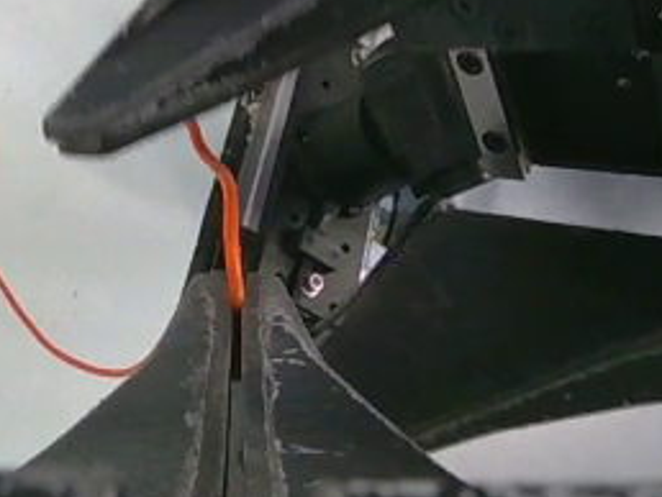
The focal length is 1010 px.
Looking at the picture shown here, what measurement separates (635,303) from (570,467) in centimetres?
53.9

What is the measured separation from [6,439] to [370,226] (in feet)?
0.851

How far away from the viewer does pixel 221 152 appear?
58.0cm

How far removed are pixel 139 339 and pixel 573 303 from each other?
1.166 feet

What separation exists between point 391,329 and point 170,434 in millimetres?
110

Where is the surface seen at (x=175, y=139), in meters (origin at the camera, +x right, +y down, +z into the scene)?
(-0.088, -0.062, 0.561)

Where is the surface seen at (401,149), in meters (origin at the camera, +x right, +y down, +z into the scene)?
(0.037, -0.053, 0.532)

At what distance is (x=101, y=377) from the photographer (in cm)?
49.0

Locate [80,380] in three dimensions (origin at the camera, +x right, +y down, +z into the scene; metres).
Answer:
(-0.121, 0.064, 0.482)

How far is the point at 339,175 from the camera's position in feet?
1.922

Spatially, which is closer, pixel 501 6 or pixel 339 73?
pixel 501 6

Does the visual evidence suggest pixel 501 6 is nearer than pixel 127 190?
Yes

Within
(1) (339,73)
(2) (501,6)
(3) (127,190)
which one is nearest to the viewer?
(2) (501,6)

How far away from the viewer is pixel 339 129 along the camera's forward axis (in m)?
0.581

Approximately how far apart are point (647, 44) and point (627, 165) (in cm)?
4.1

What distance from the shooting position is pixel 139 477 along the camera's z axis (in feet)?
0.249

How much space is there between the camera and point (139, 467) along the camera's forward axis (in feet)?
0.257

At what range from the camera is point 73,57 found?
1.738 feet

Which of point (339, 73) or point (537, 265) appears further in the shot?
point (339, 73)

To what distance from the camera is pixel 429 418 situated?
0.581ft

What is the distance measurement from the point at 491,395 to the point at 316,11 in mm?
78

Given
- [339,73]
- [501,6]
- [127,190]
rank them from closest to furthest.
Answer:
[501,6]
[127,190]
[339,73]

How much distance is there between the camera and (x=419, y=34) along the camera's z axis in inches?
7.81
